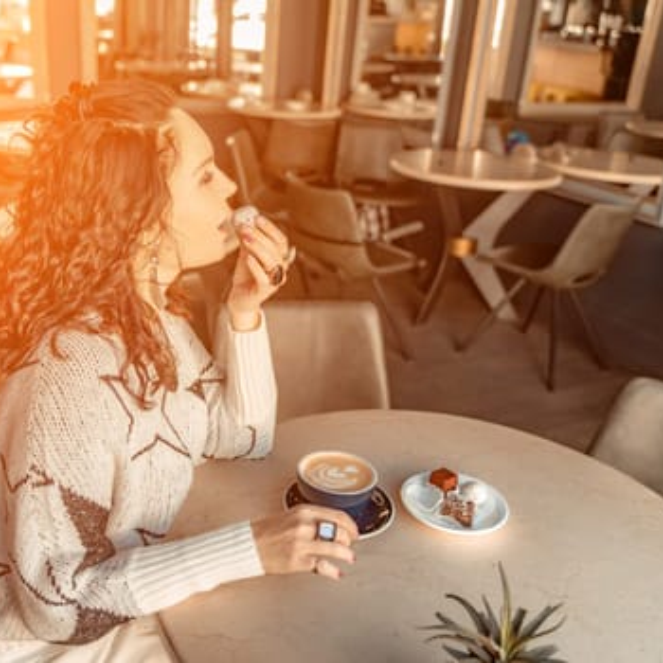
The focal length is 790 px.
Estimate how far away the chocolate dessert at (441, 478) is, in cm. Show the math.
Edges: (428, 480), (458, 480)
Physical size ≈ 4.9 cm
Size in the image = 458 - 428 = 30 px
Depth = focal length * physical size / size in the image = 790 * 4.9 / 30 = 129.0 cm
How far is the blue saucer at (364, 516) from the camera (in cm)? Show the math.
Edges: (284, 506), (395, 512)
Physical size ≈ 17.4 cm
Size in the image = sqrt((395 - 284)^2 + (512 - 506)^2) = 111 px
Depth = focal length * physical size / size in the image = 790 * 17.4 / 111 = 123.8 cm
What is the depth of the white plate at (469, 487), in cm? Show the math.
Edges: (400, 499), (509, 508)
Physical size ≈ 17.4 cm
Size in the image = sqrt((509 - 400)^2 + (508 - 499)^2) = 109 px
Depth = focal length * physical size / size in the image = 790 * 17.4 / 109 = 126.1 cm
